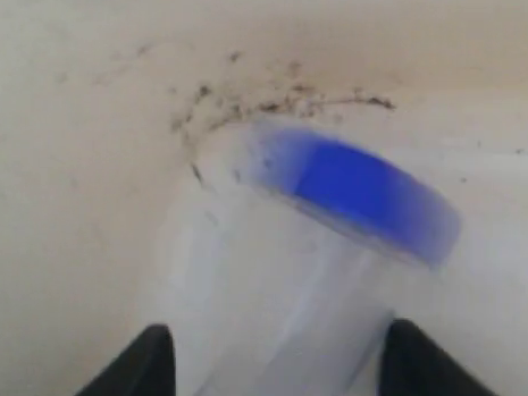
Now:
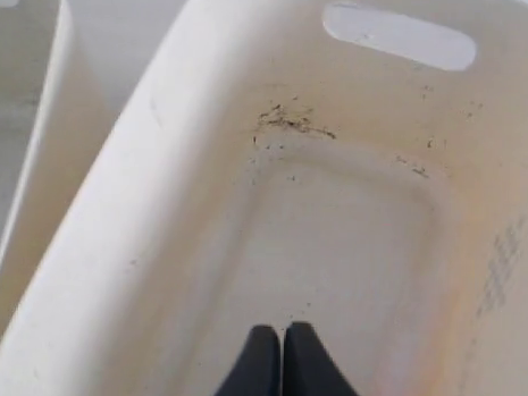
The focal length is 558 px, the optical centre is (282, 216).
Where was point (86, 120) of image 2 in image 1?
out of view
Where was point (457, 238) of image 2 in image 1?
out of view
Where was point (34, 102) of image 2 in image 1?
out of view
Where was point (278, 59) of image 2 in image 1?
out of view
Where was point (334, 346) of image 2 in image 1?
out of view
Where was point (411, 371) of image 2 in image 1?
out of view
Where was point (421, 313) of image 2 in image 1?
out of view
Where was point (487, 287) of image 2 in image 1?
out of view
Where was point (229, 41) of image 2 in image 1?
out of view
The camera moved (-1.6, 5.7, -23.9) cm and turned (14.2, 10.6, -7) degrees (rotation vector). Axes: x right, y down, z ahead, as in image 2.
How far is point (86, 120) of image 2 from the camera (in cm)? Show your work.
Same point in image 1: out of view, so can't triangulate
Depth ≈ 27.4 cm
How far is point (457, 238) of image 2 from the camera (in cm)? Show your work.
Same point in image 1: out of view, so can't triangulate
Depth ≈ 34.8 cm
